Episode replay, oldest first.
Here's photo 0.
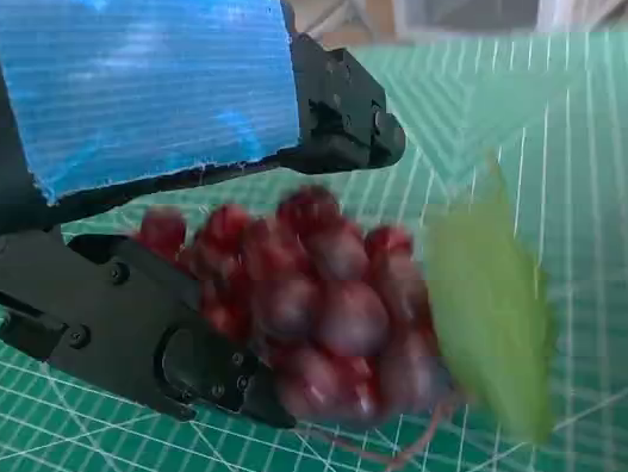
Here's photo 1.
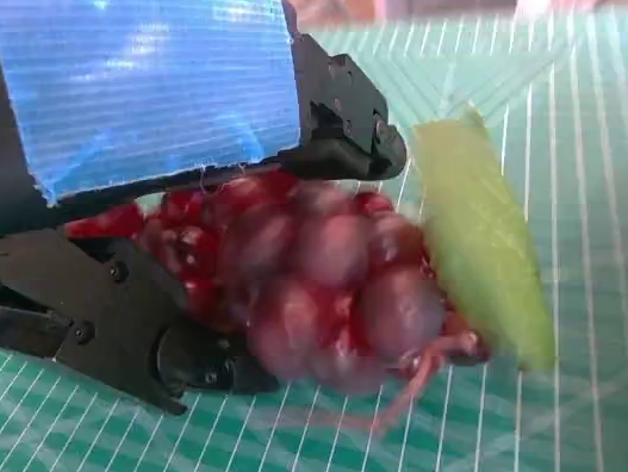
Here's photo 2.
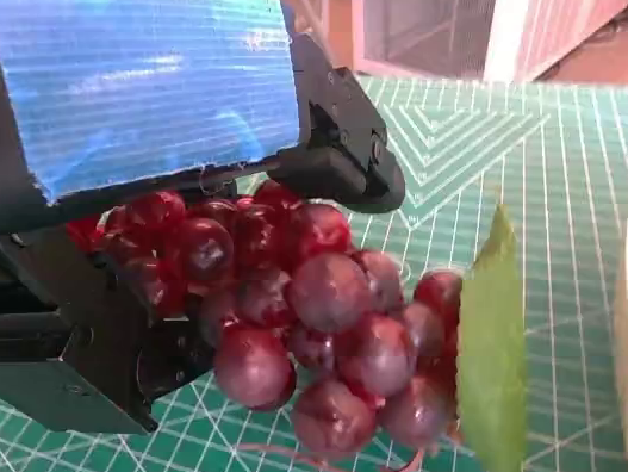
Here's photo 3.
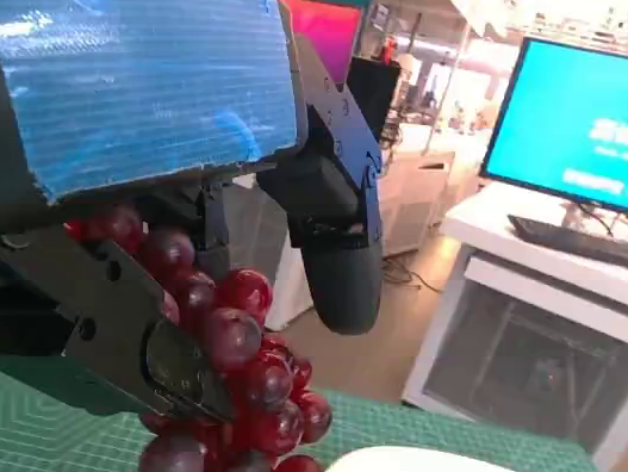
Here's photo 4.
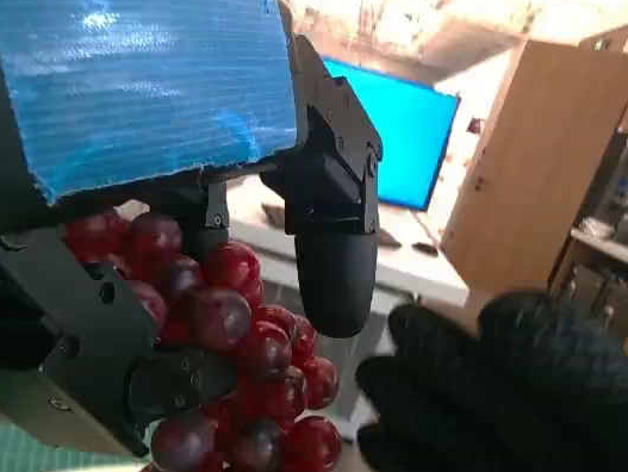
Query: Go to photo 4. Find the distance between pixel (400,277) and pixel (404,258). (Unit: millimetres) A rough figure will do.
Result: Approximately 133 millimeters.
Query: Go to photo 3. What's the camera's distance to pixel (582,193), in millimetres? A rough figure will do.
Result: Close to 1178 millimeters.
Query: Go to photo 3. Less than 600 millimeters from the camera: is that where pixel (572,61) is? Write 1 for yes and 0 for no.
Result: 0
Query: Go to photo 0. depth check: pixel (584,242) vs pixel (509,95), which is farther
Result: It would be pixel (509,95).
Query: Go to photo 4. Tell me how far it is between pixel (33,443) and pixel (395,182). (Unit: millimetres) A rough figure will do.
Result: About 1115 millimeters.
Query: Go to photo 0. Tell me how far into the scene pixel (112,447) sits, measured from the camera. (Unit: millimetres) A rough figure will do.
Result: 167 millimeters.
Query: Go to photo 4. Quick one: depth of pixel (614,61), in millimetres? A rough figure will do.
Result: Approximately 3099 millimeters.
